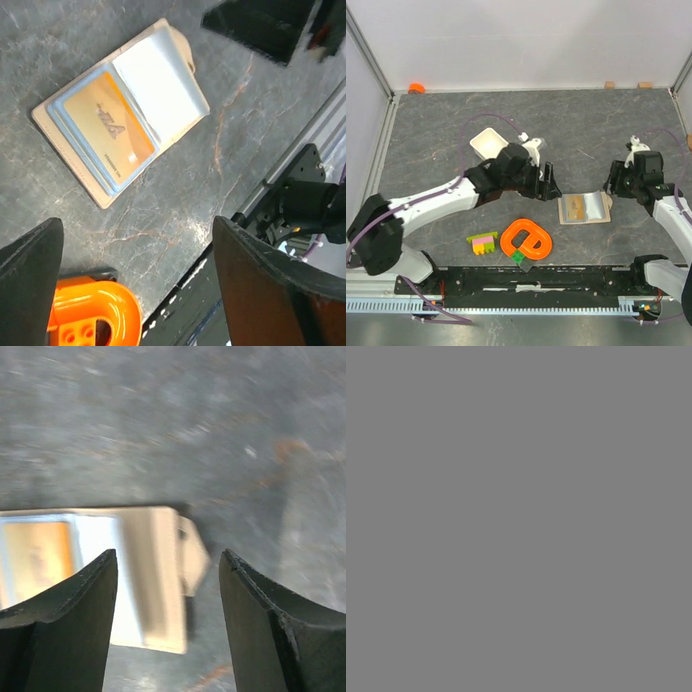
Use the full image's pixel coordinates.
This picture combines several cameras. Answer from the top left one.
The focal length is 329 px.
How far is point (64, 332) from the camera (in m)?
0.25
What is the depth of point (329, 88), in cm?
51.0
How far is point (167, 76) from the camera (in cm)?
31.4
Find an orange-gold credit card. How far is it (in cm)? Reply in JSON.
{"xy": [110, 128], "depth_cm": 27.9}
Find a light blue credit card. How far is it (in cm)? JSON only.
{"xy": [58, 113], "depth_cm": 25.2}
